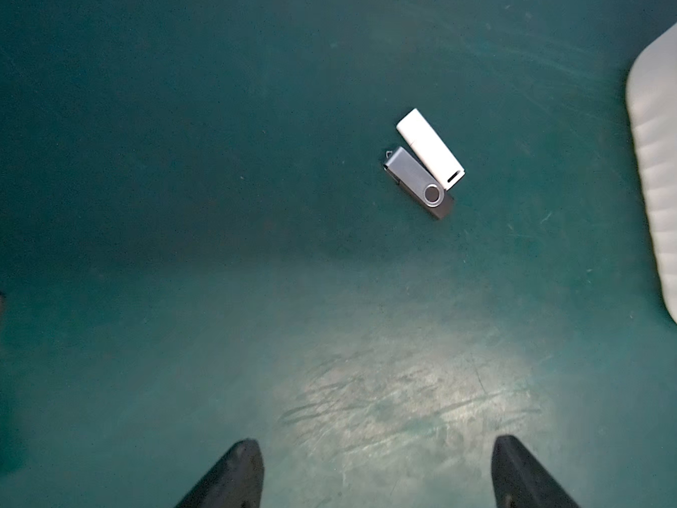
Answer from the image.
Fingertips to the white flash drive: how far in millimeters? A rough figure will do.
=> 185 mm
